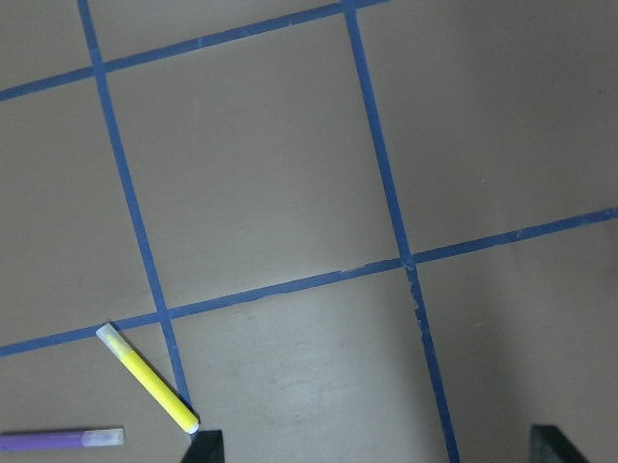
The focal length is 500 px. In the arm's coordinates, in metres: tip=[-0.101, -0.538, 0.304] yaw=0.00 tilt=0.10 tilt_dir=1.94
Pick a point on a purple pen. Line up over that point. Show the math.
Purple pen: at (82, 437)
Going straight down, the gripper lands at: (362, 312)
Gap right in the image ≈ -0.272 m
Gap up in the image ≈ -0.118 m
Image right, in the arm's axes = (cos(yaw), sin(yaw)) = (cos(0.00), sin(0.00)) = (1.000, 0.000)
Image up, in the arm's axes = (-sin(yaw), cos(yaw)) = (0.000, 1.000)
Move = gap right · image right + gap up · image up = -0.272 · (1.000, 0.000) + (-0.118) · (0.000, 1.000) = (-0.272, -0.118) m
Target = tip + move = (-0.101, -0.538) + (-0.272, -0.118) = (-0.373, -0.656) m
Distance to move = √((-0.272)² + (-0.118)²) = 0.296 m
Lined up already (within 0.02 m)? 0.296 ≥ 0.02, so no
